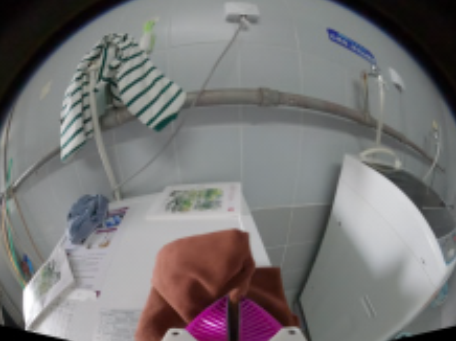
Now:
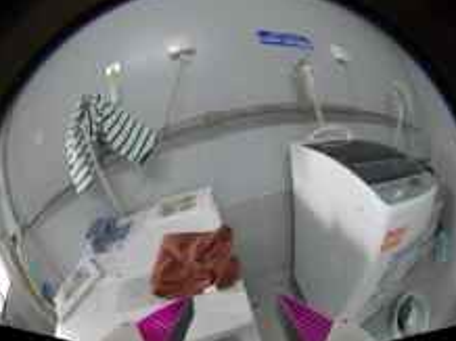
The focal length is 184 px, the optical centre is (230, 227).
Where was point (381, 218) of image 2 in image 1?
[438, 278]
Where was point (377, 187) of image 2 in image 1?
[440, 241]
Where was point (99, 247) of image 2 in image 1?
[79, 237]
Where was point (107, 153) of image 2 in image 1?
[114, 111]
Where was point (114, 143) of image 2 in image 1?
[126, 92]
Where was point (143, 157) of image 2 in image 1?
[161, 122]
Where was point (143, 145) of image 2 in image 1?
[165, 106]
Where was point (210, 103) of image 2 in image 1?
[263, 80]
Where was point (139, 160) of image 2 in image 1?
[155, 124]
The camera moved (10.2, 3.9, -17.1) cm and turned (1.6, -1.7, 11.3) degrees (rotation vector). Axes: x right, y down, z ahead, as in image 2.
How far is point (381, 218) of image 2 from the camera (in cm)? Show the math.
Same point in image 1: (438, 278)
Lens distortion: too large to triangulate
Depth ≈ 29.2 cm
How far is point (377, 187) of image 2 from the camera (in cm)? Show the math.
Same point in image 1: (440, 241)
Lens distortion: too large to triangulate
Depth ≈ 30.8 cm
